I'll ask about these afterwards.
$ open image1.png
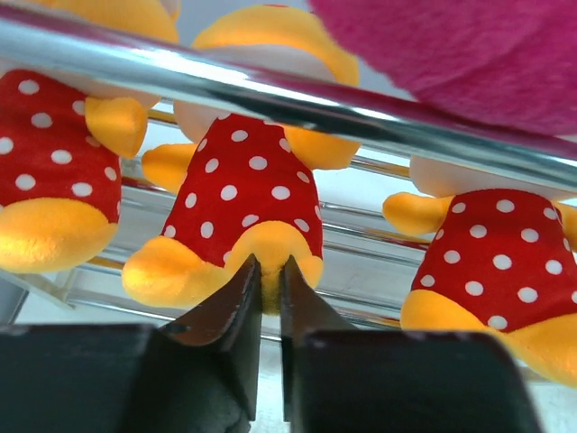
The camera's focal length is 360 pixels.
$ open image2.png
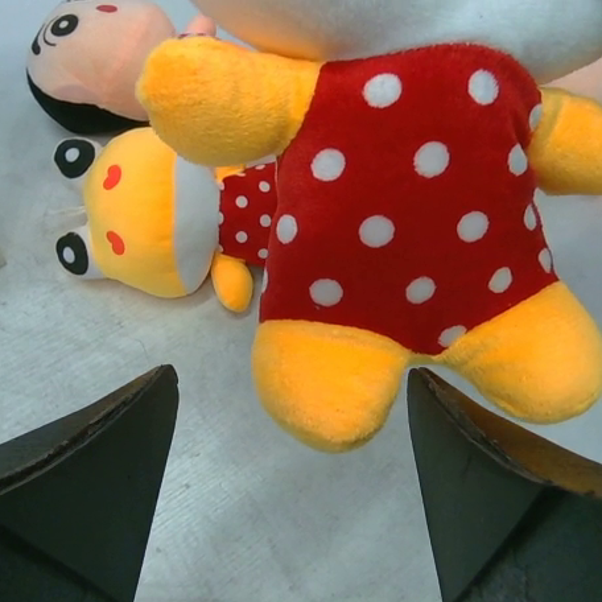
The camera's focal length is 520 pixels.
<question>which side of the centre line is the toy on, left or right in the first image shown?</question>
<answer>Left.</answer>
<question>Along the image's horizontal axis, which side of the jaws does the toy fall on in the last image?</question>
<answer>Right.</answer>
